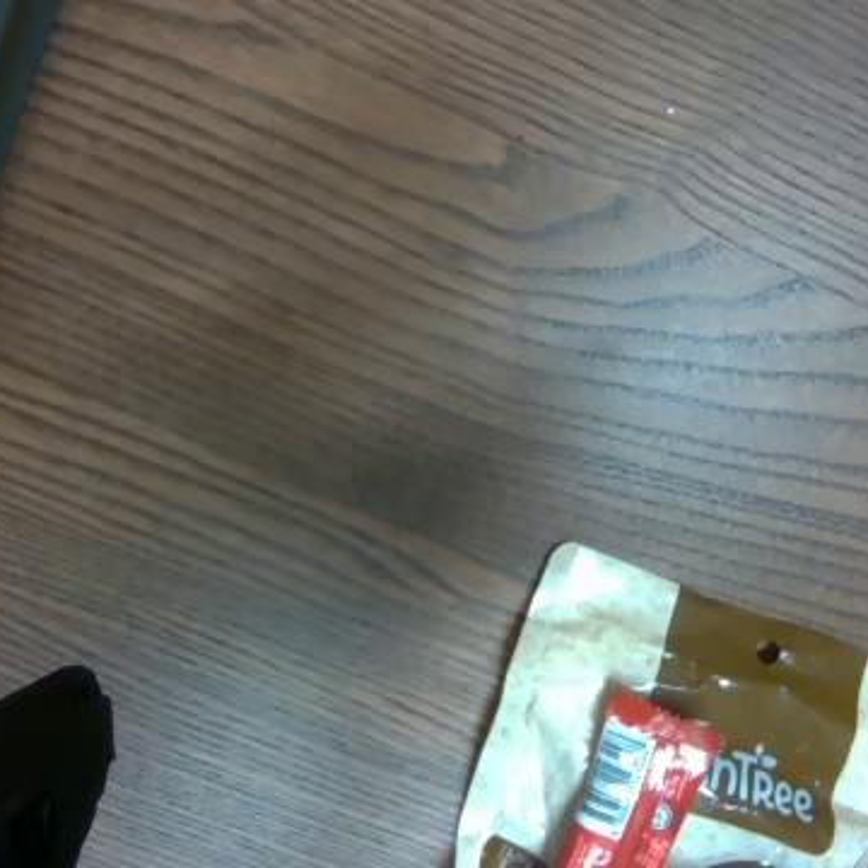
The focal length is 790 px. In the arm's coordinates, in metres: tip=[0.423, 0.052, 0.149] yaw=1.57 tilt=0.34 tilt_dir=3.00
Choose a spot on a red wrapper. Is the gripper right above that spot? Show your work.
Red wrapper: pixel (654, 758)
Spot straight below the gripper: (482, 482)
Offset right in the image ≈ 0.051 m
Offset up in the image ≈ -0.076 m
Image right, in the arm's axes = (cos(yaw), sin(yaw)) = (cos(1.57), sin(1.57)) = (0.001, 1.000)
Image up, in the arm's axes = (-sin(yaw), cos(yaw)) = (-1.000, 0.001)
Move = offset right × image right + offset up × image up = 0.051 × (0.001, 1.000) + (-0.076) × (-1.000, 0.001) = (0.076, 0.051) m
New position = tip + move = (0.423, 0.052) + (0.076, 0.051) = (0.499, 0.103) m
Distance to move = √(0.076² + 0.051²) = 0.092 m
Lined up (within 0.02 m)? 0.092 ≥ 0.02, so no
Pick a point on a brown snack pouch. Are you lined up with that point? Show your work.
Brown snack pouch: pixel (813, 794)
Spot straight below the gripper: (482, 482)
Offset right in the image ≈ 0.107 m
Offset up in the image ≈ -0.097 m
Image right, in the arm's axes = (cos(yaw), sin(yaw)) = (cos(1.57), sin(1.57)) = (0.001, 1.000)
Image up, in the arm's axes = (-sin(yaw), cos(yaw)) = (-1.000, 0.001)
Move = offset right × image right + offset up × image up = 0.107 × (0.001, 1.000) + (-0.097) × (-1.000, 0.001) = (0.097, 0.107) m
New position = tip + move = (0.423, 0.052) + (0.097, 0.107) = (0.520, 0.159) m
Distance to move = √(0.097² + 0.107²) = 0.144 m
Lined up (within 0.02 m)? 0.144 ≥ 0.02, so no
